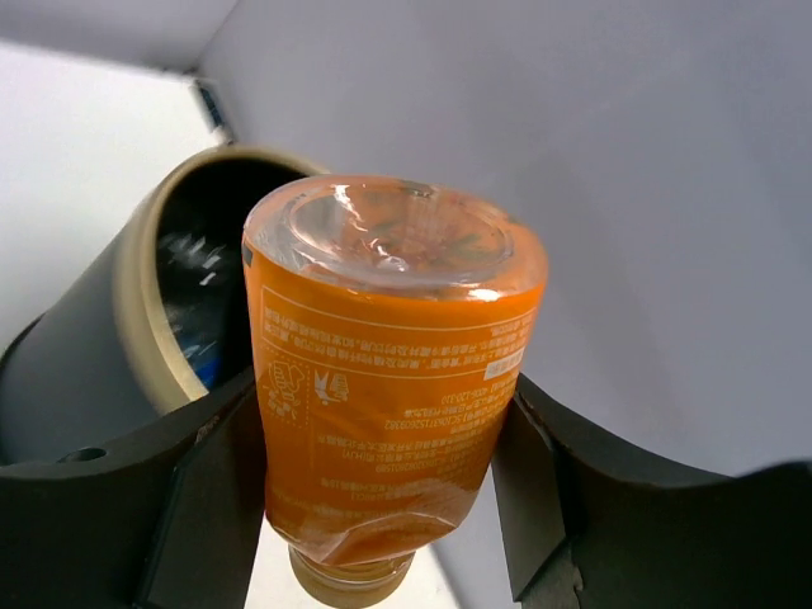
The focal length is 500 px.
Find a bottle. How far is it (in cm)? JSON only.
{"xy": [396, 291], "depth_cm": 8.0}
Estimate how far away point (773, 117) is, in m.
0.400
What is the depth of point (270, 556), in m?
0.505
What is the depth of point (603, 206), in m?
0.481
